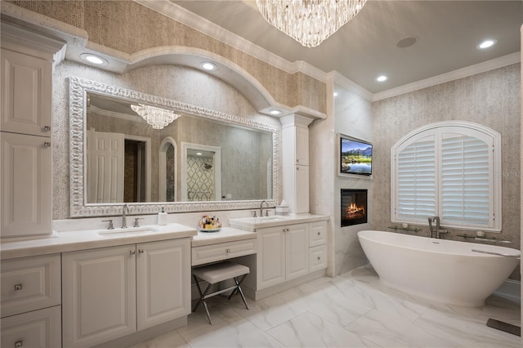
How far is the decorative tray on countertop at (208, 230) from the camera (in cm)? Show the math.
Edge pixels: (198, 230), (221, 229)
Physical span: about 24.3 cm
Span in pixels = sqrt((221 - 198)^2 + (230 - 229)^2) = 23 px
Focal length: about 250 px
Distance = focal length * physical span / span in pixels = 250 * 24.3 / 23 = 264.1 cm
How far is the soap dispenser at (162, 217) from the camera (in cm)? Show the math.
Edge pixels: (162, 207), (162, 225)
Physical span: about 18.5 cm
Span in pixels = 225 - 207 = 18 px
Distance = focal length * physical span / span in pixels = 250 * 18.5 / 18 = 256.9 cm
